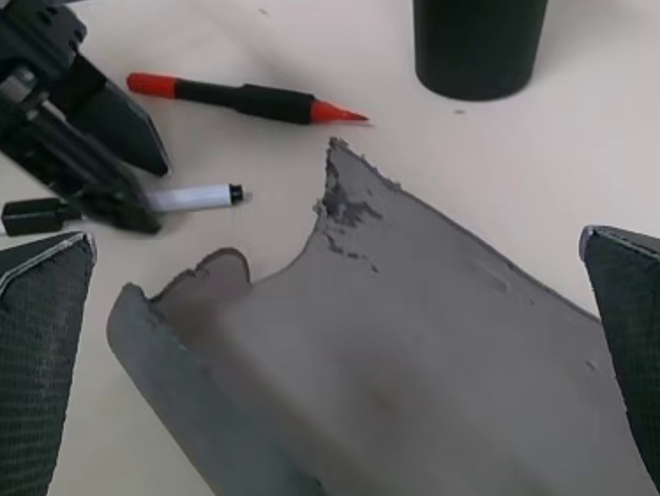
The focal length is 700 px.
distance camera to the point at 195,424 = 7 inches
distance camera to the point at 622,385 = 4 inches
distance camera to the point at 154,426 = 9 inches
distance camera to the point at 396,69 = 15 inches
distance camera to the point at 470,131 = 13 inches
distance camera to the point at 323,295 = 10 inches
